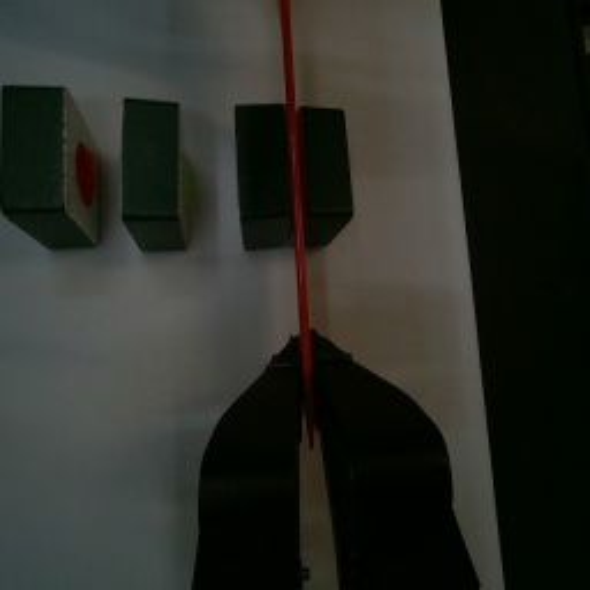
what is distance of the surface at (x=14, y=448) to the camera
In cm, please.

14.2 cm

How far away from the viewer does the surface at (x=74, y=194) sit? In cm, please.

13.0 cm

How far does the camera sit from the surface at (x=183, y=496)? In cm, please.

14.9 cm

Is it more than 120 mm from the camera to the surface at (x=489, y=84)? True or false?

True

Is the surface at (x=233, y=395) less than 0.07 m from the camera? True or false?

False

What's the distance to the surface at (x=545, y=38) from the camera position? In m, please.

0.219 m

